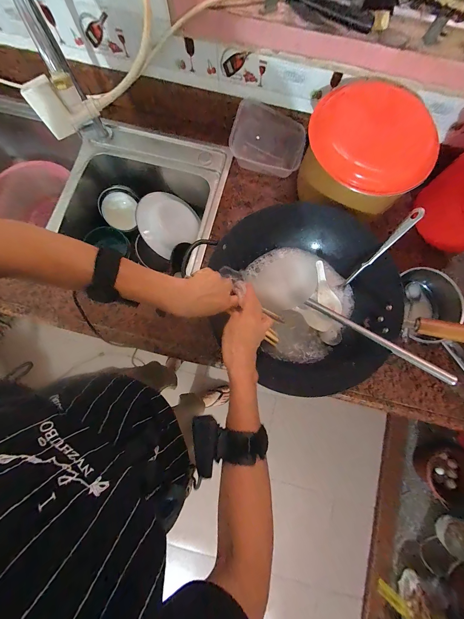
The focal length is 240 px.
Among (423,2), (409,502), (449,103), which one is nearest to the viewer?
(423,2)

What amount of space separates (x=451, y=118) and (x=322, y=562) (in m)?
1.701

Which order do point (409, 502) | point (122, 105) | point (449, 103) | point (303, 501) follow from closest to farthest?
1. point (449, 103)
2. point (122, 105)
3. point (409, 502)
4. point (303, 501)

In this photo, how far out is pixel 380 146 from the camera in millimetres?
426

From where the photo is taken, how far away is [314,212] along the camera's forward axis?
0.474 metres

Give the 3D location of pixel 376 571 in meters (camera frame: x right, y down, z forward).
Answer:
(0.595, 1.081, 0.980)

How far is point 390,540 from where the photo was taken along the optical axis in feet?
3.313

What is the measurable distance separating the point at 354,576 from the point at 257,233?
4.912 ft

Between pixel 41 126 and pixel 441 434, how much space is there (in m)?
1.849

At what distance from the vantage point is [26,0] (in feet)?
1.110

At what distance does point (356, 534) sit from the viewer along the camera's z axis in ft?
3.613

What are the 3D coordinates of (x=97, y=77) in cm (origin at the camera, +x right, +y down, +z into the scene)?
(-32.1, -55.3, 56.7)

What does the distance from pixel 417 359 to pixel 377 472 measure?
1147 millimetres

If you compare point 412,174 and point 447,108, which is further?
point 447,108

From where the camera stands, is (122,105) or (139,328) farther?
(122,105)

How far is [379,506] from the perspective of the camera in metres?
1.097

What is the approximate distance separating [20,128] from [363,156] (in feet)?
2.926

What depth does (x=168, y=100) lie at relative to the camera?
1.877 feet

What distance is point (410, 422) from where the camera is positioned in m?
1.157

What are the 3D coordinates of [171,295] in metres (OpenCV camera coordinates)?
(-0.081, -0.019, 0.318)

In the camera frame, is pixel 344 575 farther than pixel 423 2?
Yes

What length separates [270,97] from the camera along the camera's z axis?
0.521 metres

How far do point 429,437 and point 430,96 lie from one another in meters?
1.281
